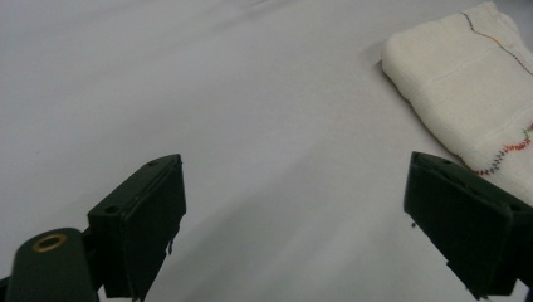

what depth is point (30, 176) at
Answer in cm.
13.6 centimetres.
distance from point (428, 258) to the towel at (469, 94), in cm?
11.6 centimetres.
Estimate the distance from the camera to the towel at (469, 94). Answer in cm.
18.2 centimetres.
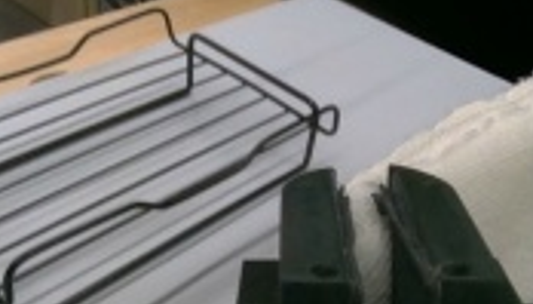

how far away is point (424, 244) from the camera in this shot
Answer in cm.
7.2 centimetres.
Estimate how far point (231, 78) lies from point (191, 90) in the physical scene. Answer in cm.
3.3 centimetres.
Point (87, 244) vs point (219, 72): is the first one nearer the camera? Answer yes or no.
Yes.
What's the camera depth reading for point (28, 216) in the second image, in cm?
34.5 centimetres.
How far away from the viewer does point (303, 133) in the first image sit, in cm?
17.0 centimetres.
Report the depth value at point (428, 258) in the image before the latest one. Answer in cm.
13.7 centimetres.
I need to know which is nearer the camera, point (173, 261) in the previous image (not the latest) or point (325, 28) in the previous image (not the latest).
Point (173, 261) in the previous image (not the latest).
